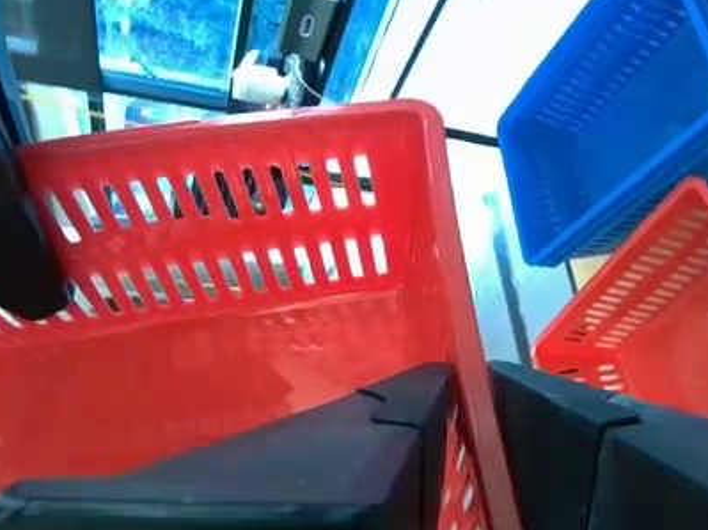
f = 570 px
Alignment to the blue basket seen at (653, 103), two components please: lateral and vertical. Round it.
Right by 17 cm / up by 4 cm

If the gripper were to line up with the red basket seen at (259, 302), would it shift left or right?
Left

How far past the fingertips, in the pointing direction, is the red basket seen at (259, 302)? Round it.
8 cm

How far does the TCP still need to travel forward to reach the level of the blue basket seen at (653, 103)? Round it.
35 cm

